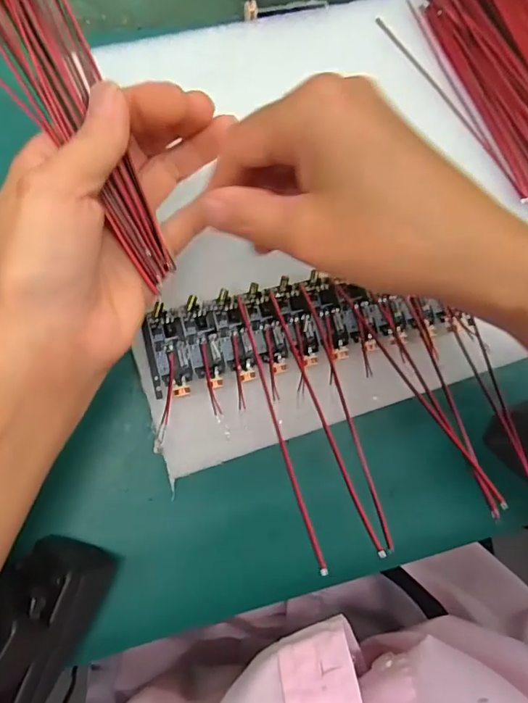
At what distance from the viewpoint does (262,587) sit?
0.244m

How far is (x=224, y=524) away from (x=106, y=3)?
11.24 inches

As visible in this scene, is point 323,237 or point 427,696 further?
point 427,696

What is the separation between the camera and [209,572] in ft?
0.797

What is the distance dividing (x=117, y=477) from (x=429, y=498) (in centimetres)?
15.5

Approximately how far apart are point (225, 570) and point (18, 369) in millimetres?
145

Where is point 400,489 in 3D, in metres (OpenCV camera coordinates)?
(0.070, 0.071, 0.251)

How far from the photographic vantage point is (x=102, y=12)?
0.269 m

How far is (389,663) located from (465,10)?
34.0 cm

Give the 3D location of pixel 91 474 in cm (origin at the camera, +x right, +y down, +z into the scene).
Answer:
(-8.4, 6.0, 23.9)

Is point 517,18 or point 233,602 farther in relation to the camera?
point 517,18

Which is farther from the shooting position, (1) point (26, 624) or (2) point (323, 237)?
(1) point (26, 624)

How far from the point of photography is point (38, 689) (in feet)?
0.645

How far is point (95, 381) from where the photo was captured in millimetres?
184

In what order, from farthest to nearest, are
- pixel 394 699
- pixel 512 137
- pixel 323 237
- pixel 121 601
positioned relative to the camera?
pixel 512 137 > pixel 121 601 > pixel 394 699 > pixel 323 237

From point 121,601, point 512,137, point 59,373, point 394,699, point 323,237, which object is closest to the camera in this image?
point 323,237

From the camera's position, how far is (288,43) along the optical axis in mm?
270

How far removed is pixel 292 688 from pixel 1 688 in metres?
0.109

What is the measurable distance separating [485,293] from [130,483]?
0.178 metres

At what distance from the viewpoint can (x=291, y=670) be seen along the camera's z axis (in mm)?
197

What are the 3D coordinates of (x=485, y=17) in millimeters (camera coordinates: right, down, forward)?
(126, -190, 278)

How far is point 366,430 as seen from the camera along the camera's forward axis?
0.829 feet

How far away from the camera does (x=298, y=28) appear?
0.892 ft
